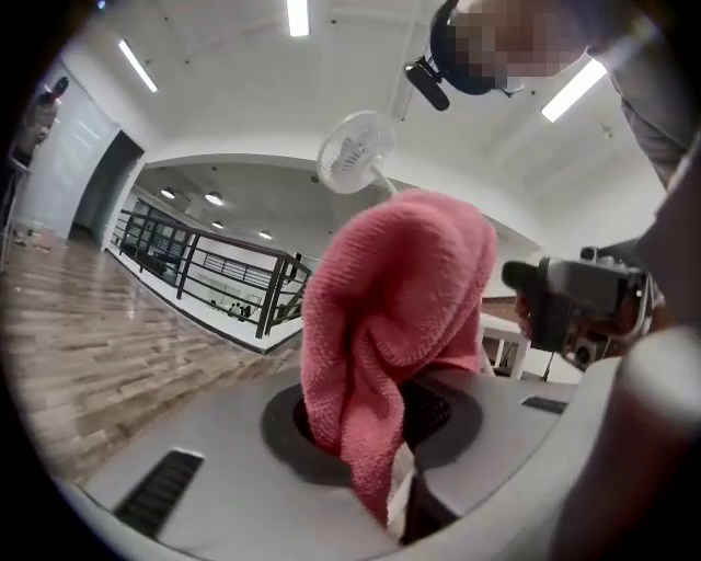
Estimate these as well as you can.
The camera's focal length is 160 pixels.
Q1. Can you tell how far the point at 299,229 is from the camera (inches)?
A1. 239.0in.

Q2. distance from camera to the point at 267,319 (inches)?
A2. About 60.2in from the camera.

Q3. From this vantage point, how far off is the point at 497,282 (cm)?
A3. 288.0cm, roughly.

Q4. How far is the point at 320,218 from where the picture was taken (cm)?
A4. Depth: 537.5cm.

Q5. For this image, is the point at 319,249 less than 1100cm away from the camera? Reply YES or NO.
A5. YES

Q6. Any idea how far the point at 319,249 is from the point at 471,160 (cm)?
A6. Somewhere around 646.7cm.

